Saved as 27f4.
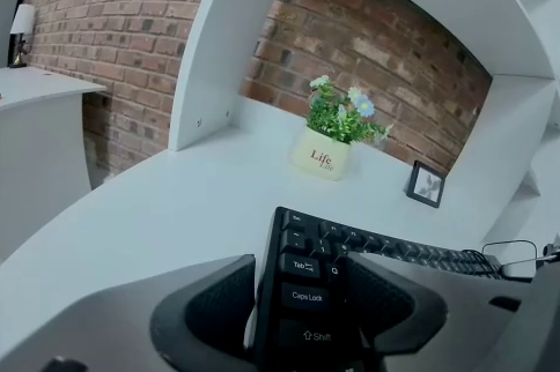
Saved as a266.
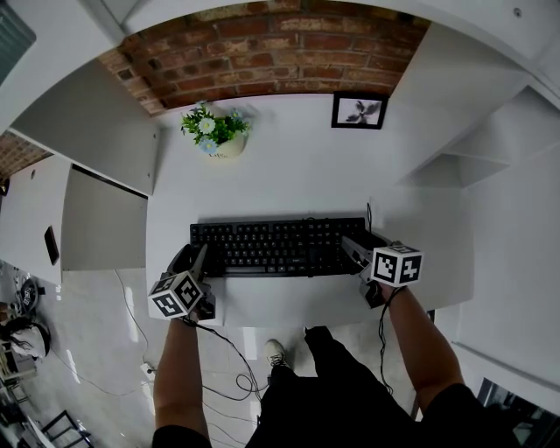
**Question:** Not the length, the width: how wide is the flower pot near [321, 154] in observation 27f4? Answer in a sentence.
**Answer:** The real width of the flower pot near [321, 154] in observation 27f4 is roughly 7.1 centimeters.

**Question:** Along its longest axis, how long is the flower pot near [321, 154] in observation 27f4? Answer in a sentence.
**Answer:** At full length, the flower pot near [321, 154] in observation 27f4 measures close to 10.9 centimeters.

